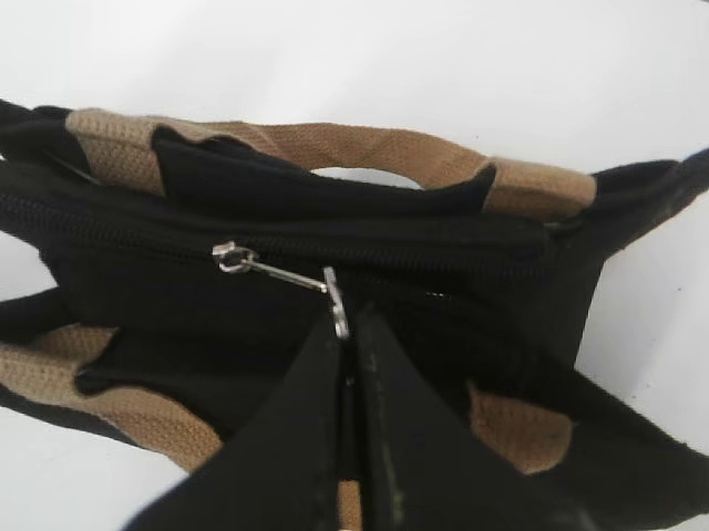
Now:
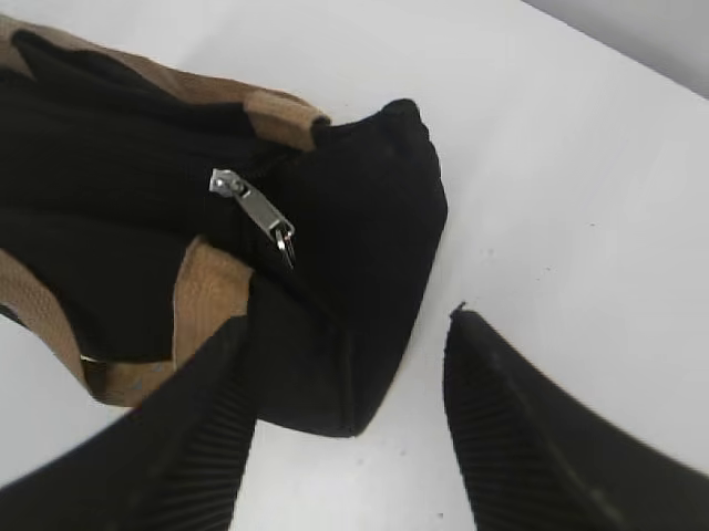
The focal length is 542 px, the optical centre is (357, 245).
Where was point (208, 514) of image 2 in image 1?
on the gripper
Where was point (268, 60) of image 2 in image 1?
[359, 100]
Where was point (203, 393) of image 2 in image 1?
on the gripper
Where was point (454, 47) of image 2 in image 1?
[566, 51]
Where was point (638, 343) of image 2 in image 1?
out of view
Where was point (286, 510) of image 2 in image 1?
out of view
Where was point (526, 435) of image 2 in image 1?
on the gripper
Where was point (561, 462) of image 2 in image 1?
on the gripper
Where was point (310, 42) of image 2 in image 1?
[401, 74]
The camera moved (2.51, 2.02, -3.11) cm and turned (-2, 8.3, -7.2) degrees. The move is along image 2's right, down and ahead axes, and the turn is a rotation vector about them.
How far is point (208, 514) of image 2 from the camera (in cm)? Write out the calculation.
In image 1: it moves with the camera, so can't triangulate
Depth by eye ≈ 8.4 cm
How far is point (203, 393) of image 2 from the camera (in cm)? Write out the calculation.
In image 1: it moves with the camera, so can't triangulate
Depth by eye ≈ 8.6 cm
